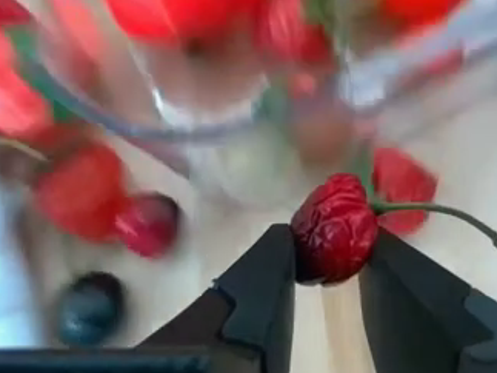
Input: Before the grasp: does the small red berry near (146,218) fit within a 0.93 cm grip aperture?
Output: No.
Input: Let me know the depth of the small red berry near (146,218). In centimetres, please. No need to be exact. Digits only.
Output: 17
